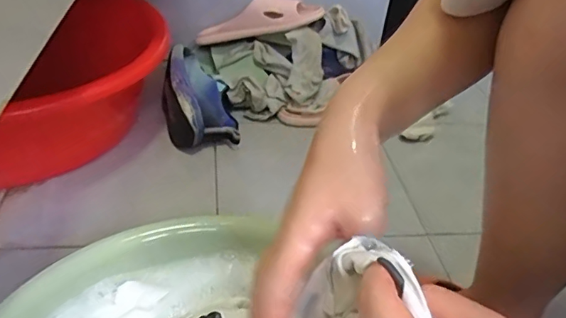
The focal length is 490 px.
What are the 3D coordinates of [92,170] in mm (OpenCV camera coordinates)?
(-298, 17, 774)

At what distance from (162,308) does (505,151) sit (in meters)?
0.324

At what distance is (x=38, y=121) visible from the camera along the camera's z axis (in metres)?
0.581

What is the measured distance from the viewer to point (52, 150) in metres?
0.644

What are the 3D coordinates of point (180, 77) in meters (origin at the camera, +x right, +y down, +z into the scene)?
(-0.176, -0.141, 0.844)

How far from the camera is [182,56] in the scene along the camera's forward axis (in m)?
0.881

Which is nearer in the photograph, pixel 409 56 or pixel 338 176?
pixel 338 176

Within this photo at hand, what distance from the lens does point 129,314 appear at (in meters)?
0.441

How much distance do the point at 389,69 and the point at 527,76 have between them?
86mm

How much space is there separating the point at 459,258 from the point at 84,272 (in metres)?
0.501

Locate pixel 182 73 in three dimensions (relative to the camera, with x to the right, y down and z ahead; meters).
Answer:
(-0.174, -0.148, 0.850)

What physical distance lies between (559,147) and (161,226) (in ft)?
1.138

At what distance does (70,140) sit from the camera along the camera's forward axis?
65.8 cm

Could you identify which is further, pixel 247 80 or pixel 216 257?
pixel 247 80

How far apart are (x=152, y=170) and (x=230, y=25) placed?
34.4cm

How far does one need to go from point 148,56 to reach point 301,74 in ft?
0.998

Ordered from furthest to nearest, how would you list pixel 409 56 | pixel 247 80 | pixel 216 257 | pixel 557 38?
pixel 247 80 → pixel 216 257 → pixel 409 56 → pixel 557 38

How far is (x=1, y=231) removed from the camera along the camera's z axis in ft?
2.089

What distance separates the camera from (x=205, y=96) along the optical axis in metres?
0.825

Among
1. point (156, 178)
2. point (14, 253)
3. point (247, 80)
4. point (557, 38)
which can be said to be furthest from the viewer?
point (247, 80)

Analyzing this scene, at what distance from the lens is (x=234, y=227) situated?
1.645 ft

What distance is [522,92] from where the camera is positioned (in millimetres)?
317

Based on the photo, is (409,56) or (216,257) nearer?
(409,56)
